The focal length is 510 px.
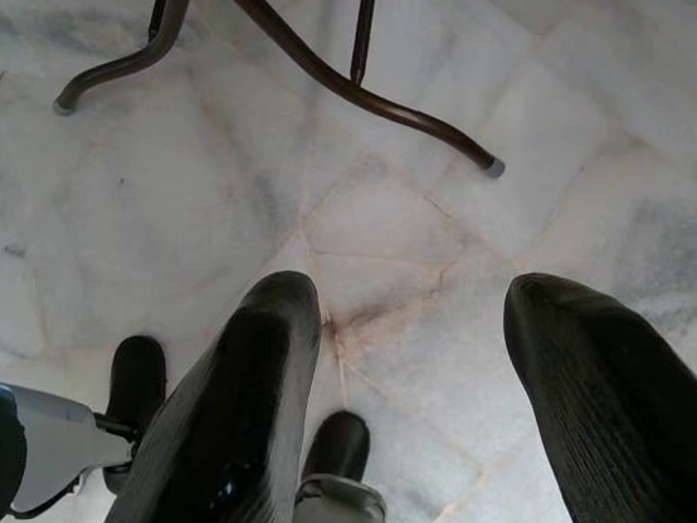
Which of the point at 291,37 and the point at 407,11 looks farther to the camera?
the point at 407,11

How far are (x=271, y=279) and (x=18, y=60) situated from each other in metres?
0.908

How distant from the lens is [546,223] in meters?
0.689

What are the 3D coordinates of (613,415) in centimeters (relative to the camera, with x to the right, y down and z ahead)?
(3.3, 1.9, 6.3)

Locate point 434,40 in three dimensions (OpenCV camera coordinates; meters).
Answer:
(0.126, -0.321, 0.738)

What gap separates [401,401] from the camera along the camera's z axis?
64.6 centimetres

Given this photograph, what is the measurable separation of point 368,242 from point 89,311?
1.302ft

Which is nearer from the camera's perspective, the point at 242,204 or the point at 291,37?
the point at 291,37

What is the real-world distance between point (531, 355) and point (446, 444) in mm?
591

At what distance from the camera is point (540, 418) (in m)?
0.089

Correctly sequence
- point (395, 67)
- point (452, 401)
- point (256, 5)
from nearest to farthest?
point (256, 5) < point (452, 401) < point (395, 67)

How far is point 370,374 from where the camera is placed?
2.147ft

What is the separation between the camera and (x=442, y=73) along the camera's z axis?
2.391ft

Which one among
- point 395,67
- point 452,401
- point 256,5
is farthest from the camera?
point 395,67

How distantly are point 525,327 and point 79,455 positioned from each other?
451mm

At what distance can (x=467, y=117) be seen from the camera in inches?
28.22

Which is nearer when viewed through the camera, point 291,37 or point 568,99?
point 291,37

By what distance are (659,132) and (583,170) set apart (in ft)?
0.419

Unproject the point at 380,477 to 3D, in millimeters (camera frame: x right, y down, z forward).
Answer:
(39, 266, 630)

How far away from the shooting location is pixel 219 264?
2.295 ft

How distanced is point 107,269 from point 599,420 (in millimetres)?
740

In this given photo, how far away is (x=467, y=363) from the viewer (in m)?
0.652

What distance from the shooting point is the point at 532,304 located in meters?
0.089
